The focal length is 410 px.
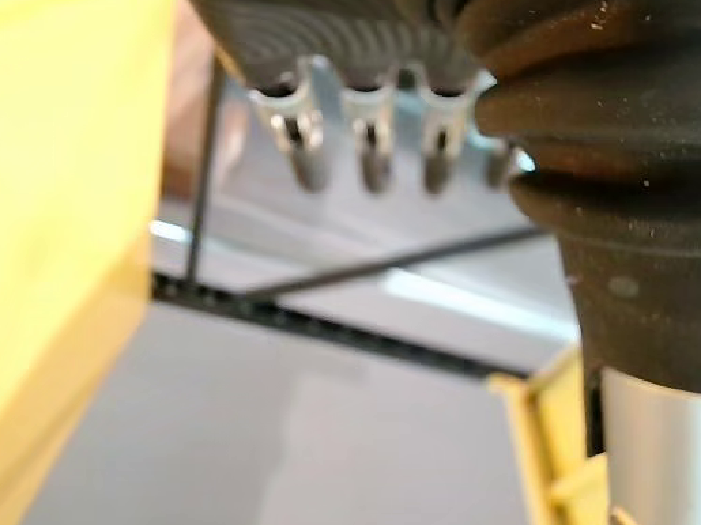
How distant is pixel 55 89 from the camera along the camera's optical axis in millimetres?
266

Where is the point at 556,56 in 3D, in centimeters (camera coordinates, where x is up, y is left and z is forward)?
(3.0, -3.0, 5.8)

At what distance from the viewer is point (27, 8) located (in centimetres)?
22.3

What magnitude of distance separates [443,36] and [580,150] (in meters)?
0.042

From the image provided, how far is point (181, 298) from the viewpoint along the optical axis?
60.6 centimetres

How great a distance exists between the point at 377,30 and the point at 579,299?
68 mm

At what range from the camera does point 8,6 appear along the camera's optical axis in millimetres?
210

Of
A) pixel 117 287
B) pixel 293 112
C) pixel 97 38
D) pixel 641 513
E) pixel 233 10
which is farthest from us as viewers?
pixel 117 287

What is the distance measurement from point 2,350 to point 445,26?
350 mm

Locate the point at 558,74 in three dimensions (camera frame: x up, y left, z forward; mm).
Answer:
(26, -29, 56)

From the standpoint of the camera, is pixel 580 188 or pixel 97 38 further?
pixel 97 38

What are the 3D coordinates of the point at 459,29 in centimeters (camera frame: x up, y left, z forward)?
(4.2, -2.0, 7.4)

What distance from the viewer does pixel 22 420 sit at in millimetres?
363

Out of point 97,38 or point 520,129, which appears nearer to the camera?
point 520,129

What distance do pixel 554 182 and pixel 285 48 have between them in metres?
0.070

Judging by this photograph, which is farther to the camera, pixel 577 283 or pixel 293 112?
pixel 293 112

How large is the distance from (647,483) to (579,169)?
0.046 m

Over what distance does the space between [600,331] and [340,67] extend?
0.084m

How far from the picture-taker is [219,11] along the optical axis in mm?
91

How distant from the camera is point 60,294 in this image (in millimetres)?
355

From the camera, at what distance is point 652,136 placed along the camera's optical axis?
0.047 meters

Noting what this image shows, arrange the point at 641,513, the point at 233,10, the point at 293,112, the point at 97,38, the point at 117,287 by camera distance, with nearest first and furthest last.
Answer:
the point at 641,513
the point at 233,10
the point at 293,112
the point at 97,38
the point at 117,287

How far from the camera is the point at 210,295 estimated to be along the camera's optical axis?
0.617 metres
